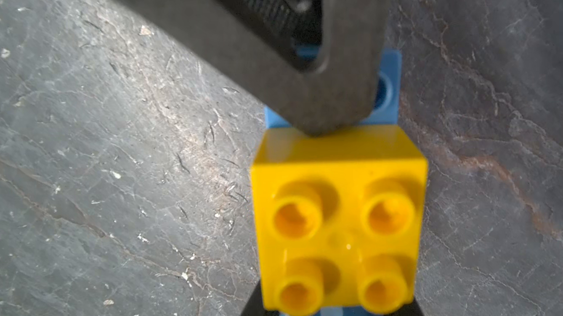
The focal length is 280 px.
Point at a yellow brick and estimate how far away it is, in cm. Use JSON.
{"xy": [340, 185], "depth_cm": 5.2}
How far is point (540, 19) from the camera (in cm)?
13.6
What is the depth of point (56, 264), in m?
0.17
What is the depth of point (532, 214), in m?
0.17
